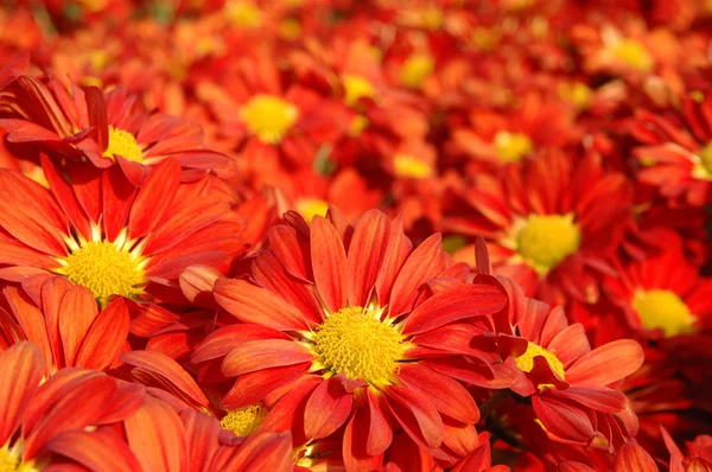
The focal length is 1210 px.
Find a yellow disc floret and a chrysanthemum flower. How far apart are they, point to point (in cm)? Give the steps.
Yellow disc floret: at (358, 346), depth ≈ 24.3 cm
Chrysanthemum flower: at (353, 337), depth ≈ 24.4 cm
Offset in the image plane ≈ 0.2 cm
Depth offset = 24.4 - 24.3 = 0.1 cm
Total distance = √(offset in the image plane² + depth offset²) = √(0.2² + 0.1²) = 0.2 cm
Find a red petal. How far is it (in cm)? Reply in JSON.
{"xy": [455, 307], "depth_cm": 23.9}
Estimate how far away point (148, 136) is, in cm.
29.0
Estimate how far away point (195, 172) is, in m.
0.274
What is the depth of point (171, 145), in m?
0.288
